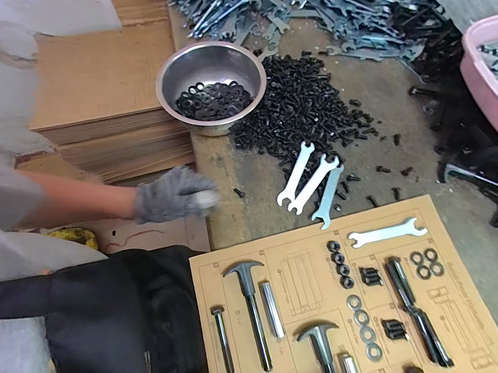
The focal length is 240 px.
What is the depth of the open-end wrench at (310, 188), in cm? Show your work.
Edges: (335, 156), (294, 208)
Real size across the view ~ 10.6 cm
Apparent size = sqrt((335 - 294)**2 + (208 - 156)**2) = 66 px
Depth = focal length * real size / apparent size = 240 * 10.6 / 66 = 38.5 cm
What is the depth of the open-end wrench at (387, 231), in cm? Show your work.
Edges: (352, 244), (427, 230)
Real size across the view ~ 11.3 cm
Apparent size = sqrt((427 - 352)**2 + (244 - 230)**2) = 76 px
Depth = focal length * real size / apparent size = 240 * 11.3 / 76 = 35.7 cm
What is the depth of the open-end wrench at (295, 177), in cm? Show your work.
Edges: (308, 146), (281, 206)
Real size across the view ~ 10.5 cm
Apparent size = sqrt((308 - 281)**2 + (206 - 146)**2) = 66 px
Depth = focal length * real size / apparent size = 240 * 10.5 / 66 = 38.2 cm
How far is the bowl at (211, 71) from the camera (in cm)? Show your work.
Edges: (155, 87), (266, 87)
Real size across the view ~ 18.9 cm
Apparent size = 266 - 155 = 111 px
Depth = focal length * real size / apparent size = 240 * 18.9 / 111 = 40.9 cm
